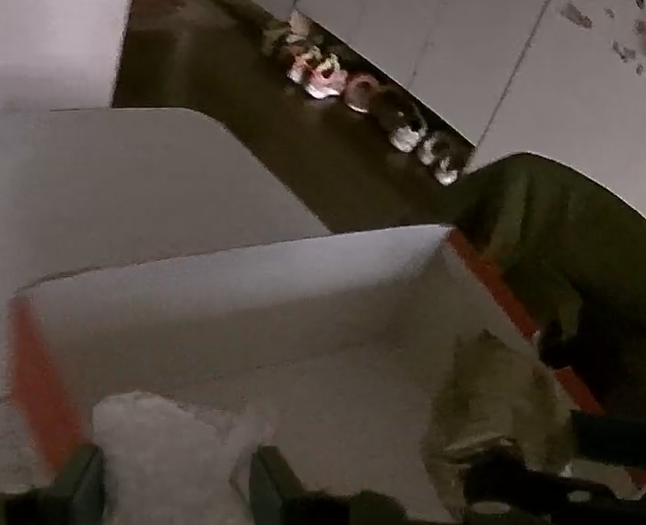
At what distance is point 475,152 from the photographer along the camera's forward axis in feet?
7.128

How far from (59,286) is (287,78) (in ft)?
7.662

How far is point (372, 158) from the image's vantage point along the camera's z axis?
2.276m

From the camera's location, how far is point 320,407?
1.400 ft

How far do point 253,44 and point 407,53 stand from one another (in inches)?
27.87

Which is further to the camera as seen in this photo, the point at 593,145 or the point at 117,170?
the point at 593,145

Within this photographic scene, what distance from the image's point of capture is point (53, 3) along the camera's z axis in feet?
3.901

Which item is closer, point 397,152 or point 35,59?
point 35,59

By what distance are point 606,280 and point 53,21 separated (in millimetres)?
1080

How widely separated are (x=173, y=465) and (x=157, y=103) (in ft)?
6.895

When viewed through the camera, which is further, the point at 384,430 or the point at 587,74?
the point at 587,74

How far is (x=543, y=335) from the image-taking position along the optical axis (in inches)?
30.69

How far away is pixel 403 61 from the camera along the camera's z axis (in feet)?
7.514

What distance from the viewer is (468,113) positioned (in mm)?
2150

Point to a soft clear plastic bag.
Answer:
(173, 465)

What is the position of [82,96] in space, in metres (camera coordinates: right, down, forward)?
(-0.505, -0.364, 1.386)

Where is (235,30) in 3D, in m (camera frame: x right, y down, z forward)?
(-0.332, -0.954, 2.708)

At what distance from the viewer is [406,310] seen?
1.563ft
